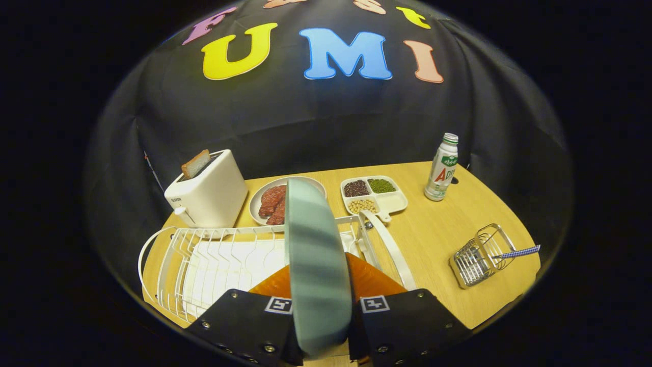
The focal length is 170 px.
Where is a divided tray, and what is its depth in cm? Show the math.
Pixel: (372, 196)
Opposite edges: (342, 199), (407, 199)
Span in the image = 407 − 342 = 65 px
Real span ≈ 16.2 cm
Distance = focal length × real span / span in the image = 170 × 16.2 / 65 = 42.4 cm
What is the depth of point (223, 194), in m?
0.33
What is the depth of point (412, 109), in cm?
58.1
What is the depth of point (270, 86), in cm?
44.3
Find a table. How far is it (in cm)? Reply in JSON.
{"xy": [438, 234], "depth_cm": 29.5}
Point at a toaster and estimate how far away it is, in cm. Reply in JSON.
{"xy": [208, 196], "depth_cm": 26.7}
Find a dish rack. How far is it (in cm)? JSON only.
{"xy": [204, 255], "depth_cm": 25.8}
